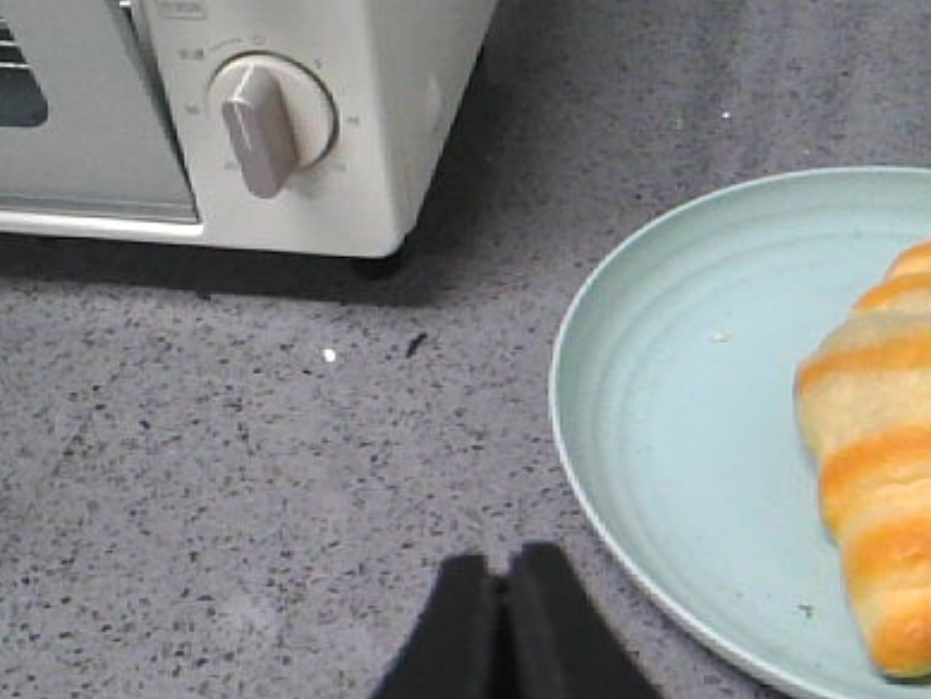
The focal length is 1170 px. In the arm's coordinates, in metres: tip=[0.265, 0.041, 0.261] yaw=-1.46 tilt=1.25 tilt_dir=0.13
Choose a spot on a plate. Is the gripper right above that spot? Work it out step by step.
Plate: pixel (685, 338)
Where the gripper would land: below the picture
Offset right in the picture: about 0.045 m
Offset up in the picture: about 0.202 m
Picture right, in the arm's axes = (cos(yaw), sin(yaw)) = (cos(-1.46), sin(-1.46)) = (0.111, -0.994)
Picture up, in the arm's axes = (-sin(yaw), cos(yaw)) = (0.994, 0.111)
Move = offset right * picture right + offset up * picture up = 0.045 * (0.111, -0.994) + 0.202 * (0.994, 0.111) = (0.206, -0.022) m
Target = tip + move = (0.265, 0.041) + (0.206, -0.022) = (0.471, 0.019) m
Length of the move = sqrt(0.206^2 + (-0.022)^2) = 0.207 m
Lined up (within 0.02 m)? 0.207 >= 0.02, so no
